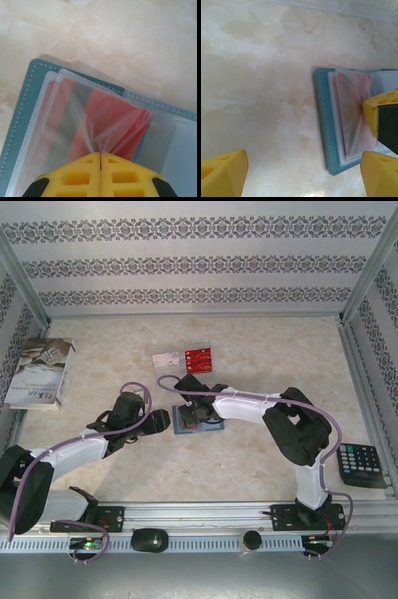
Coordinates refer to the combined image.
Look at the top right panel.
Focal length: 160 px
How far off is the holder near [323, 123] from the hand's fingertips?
About 6.5 cm
